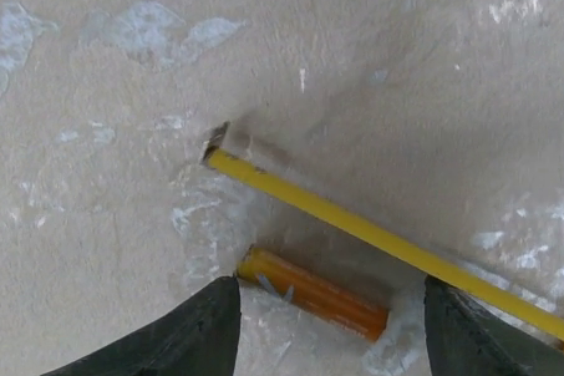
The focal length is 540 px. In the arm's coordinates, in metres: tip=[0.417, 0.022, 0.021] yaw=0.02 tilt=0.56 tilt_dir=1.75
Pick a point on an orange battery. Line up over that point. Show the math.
Orange battery: pixel (290, 282)
Where the gripper would land: (333, 286)
Offset right in the image ≈ -0.012 m
Offset up in the image ≈ 0.001 m
Image right, in the arm's axes = (cos(yaw), sin(yaw)) = (cos(0.02), sin(0.02)) = (1.000, 0.020)
Image up, in the arm's axes = (-sin(yaw), cos(yaw)) = (-0.020, 1.000)
Move = offset right · image right + offset up · image up = -0.012 · (1.000, 0.020) + 0.001 · (-0.020, 1.000) = (-0.012, 0.001) m
Goal = tip + move = (0.417, 0.022) + (-0.012, 0.001) = (0.405, 0.023) m
Length of the move = √((-0.012)² + 0.001²) = 0.012 m
Lined up before the move (within 0.02 m)? 0.012 < 0.02, so yes
